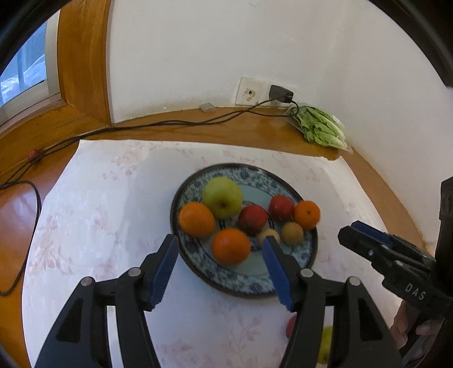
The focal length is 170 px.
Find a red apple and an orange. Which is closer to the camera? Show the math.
Red apple: at (252, 220), depth ≈ 17.2 cm
Orange: at (232, 247), depth ≈ 14.3 cm
Comparison: 14.3 < 17.2
Closer: orange
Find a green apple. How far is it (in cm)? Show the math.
Location: (222, 196)
Opposite edges: (209, 181), (236, 213)
Apparent size = √((236 − 209)² + (213 − 181)²) = 42 px
Actual size ≈ 4.3 cm
Depth = focal length × actual size / apparent size = 170 × 4.3 / 42 = 17.4 cm
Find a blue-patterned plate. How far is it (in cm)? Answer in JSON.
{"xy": [247, 279], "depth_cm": 15.2}
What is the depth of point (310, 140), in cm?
41.6
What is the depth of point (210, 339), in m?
0.112
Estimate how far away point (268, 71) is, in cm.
41.1
